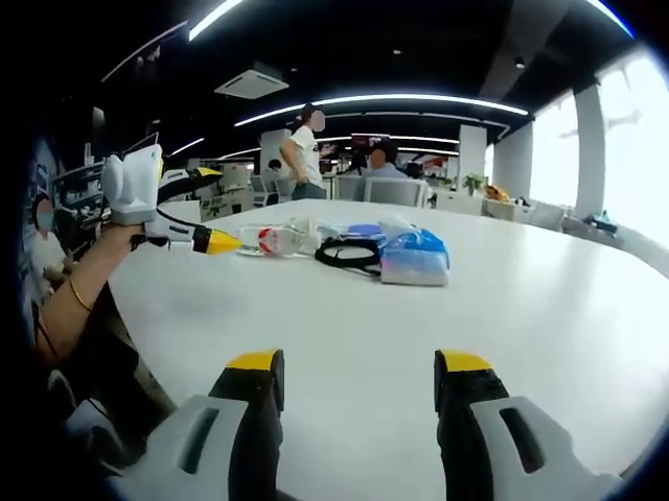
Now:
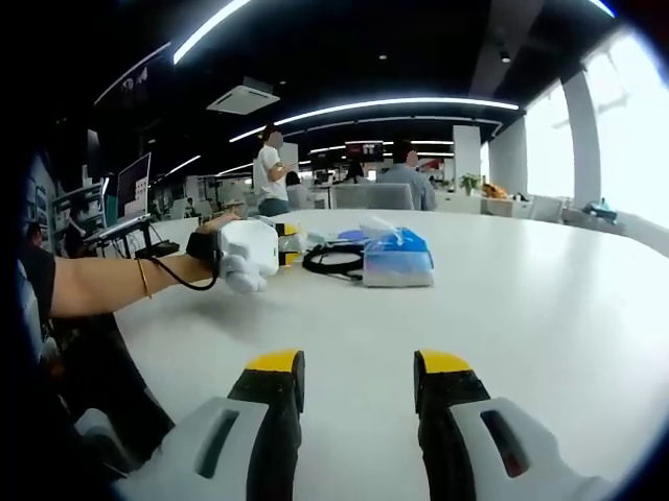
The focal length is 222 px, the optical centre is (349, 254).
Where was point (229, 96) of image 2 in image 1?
[238, 80]
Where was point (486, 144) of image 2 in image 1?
[492, 146]
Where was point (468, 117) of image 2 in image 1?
[476, 118]
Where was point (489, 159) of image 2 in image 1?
[494, 161]
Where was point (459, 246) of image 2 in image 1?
[467, 248]
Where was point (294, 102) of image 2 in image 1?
[303, 90]
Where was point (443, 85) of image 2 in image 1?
[454, 84]
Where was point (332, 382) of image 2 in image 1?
[360, 380]
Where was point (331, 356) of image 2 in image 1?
[356, 353]
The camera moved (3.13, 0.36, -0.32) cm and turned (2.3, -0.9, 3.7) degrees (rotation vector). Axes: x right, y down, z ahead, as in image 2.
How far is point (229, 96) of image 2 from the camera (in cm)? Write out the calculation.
In image 1: (238, 80)
Lens distortion: too large to triangulate
Depth ≈ 246.3 cm
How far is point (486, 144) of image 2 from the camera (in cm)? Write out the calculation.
In image 1: (492, 146)
Lens distortion: too large to triangulate
Depth ≈ 477.4 cm
